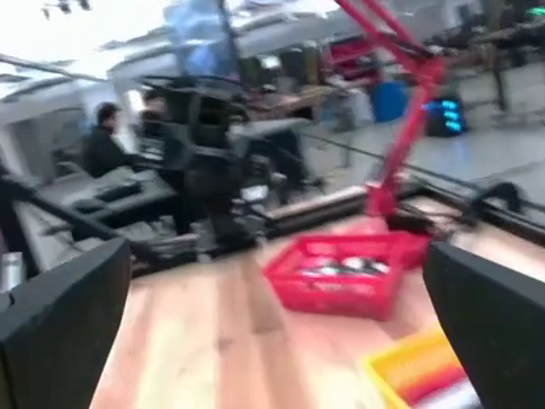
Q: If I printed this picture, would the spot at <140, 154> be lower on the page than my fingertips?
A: no
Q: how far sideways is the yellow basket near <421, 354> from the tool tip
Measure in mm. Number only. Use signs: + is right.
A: +124
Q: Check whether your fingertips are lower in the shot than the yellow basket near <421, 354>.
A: no
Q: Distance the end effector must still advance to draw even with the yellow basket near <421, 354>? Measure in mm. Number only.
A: 156
